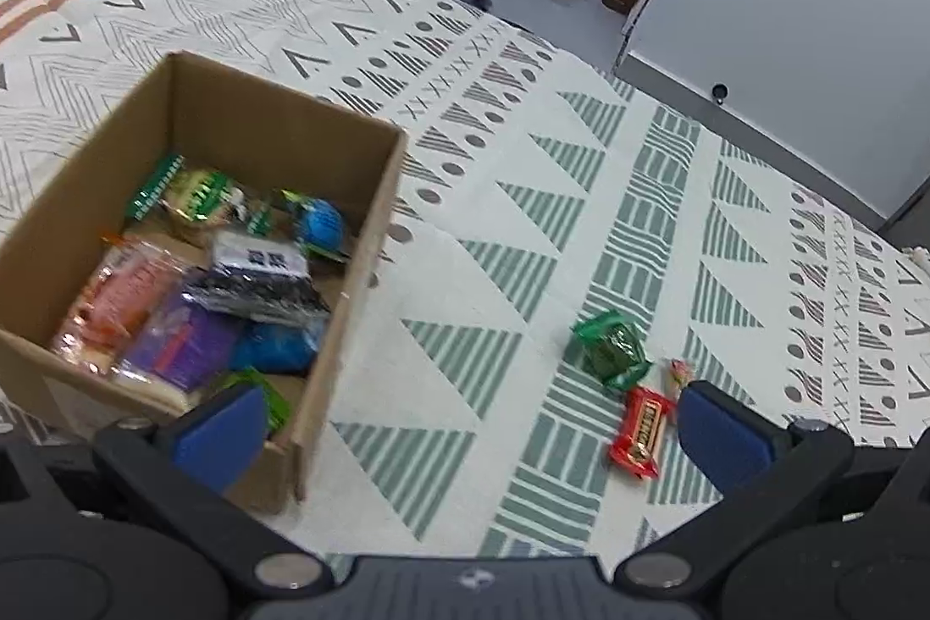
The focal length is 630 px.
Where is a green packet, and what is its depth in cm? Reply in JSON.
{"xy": [612, 345], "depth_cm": 39.0}
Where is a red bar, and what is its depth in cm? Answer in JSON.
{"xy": [644, 431], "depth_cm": 36.5}
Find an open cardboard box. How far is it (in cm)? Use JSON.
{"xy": [345, 146], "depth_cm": 35.5}
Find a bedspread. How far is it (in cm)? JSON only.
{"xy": [523, 196], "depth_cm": 50.3}
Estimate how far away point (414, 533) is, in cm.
29.6
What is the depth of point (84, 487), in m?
0.077
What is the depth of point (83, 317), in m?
0.263
